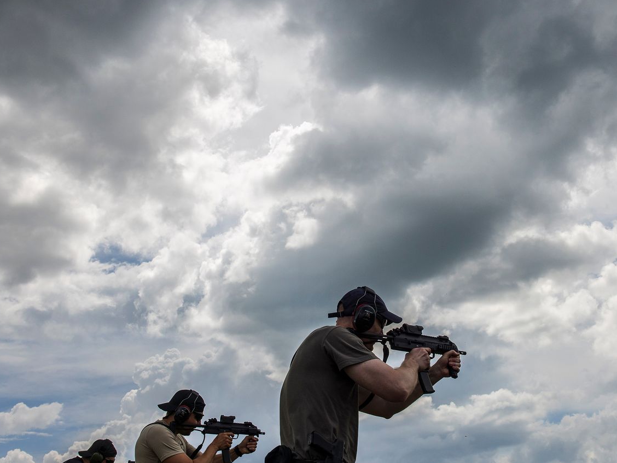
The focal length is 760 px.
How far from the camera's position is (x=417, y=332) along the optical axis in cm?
555

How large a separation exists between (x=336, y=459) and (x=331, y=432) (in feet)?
0.58

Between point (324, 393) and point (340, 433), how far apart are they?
25 centimetres

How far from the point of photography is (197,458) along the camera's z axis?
25.9ft

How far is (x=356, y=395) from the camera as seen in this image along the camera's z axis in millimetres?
4718

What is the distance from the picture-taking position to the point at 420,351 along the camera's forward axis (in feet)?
16.1

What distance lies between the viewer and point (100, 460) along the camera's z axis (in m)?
9.46

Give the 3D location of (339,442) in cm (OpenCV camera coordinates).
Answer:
(19, 125, 442)

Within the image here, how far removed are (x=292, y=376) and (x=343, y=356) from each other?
38cm

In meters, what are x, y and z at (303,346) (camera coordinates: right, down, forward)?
(-0.02, 0.74, 4.77)

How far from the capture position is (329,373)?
15.2 feet

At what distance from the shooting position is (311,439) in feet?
14.4

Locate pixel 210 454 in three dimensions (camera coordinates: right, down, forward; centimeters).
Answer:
(-100, 234, 795)

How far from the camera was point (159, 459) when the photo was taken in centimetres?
780

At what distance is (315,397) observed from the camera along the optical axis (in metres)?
4.56
